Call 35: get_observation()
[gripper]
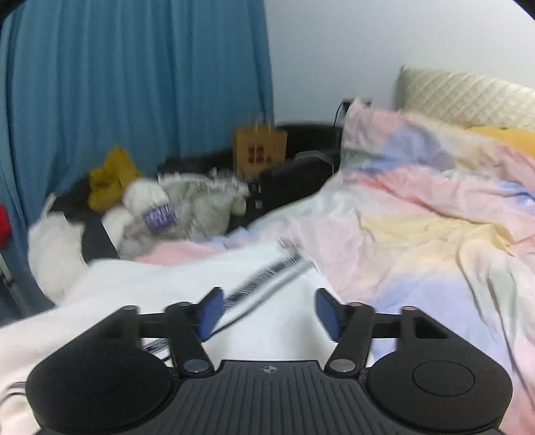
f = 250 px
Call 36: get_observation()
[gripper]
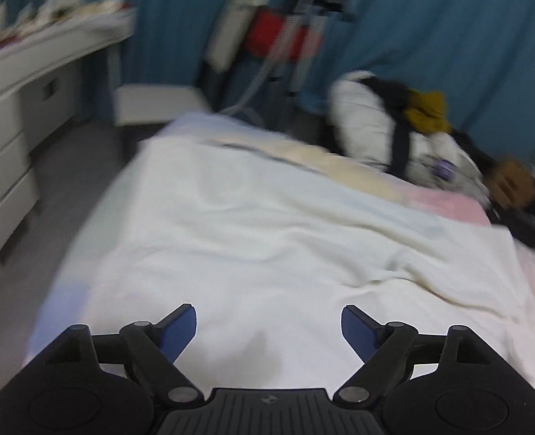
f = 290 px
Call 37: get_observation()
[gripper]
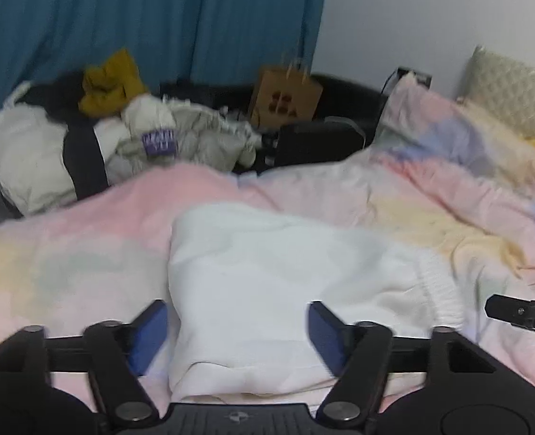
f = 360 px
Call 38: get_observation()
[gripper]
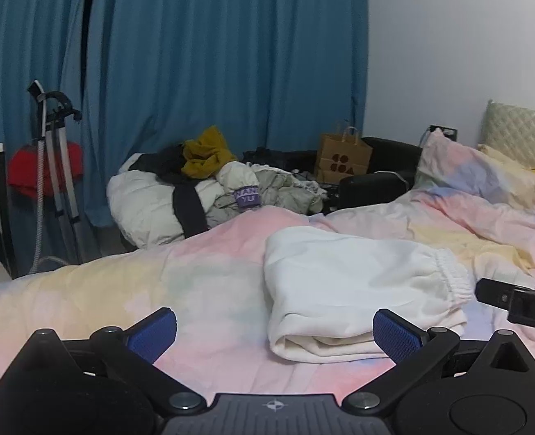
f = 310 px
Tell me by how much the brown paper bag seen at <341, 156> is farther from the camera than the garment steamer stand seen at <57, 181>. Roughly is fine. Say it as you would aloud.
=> Fifty-four centimetres.
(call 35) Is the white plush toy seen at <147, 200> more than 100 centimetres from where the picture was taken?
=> No.
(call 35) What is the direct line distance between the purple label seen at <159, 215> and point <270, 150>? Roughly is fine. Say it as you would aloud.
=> Eighty-five centimetres.
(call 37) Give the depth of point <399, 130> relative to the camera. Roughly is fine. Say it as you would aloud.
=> One hundred eleven centimetres.
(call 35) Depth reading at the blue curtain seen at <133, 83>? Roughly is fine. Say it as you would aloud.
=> Ninety-eight centimetres.
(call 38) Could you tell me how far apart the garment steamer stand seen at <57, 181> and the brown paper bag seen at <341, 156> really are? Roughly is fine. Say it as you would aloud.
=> One hundred fifty-five centimetres.
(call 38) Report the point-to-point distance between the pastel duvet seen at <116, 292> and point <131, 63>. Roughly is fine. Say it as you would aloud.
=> One hundred twenty-five centimetres.
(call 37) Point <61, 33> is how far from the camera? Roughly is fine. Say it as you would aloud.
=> One hundred eight centimetres.
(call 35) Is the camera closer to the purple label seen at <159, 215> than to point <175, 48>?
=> Yes.
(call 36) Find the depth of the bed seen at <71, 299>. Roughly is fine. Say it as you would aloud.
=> Twenty-six centimetres.
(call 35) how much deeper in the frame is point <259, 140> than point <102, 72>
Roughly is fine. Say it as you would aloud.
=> Fifty-four centimetres.
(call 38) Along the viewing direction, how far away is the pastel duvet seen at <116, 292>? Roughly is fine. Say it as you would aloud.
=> Fifty centimetres.
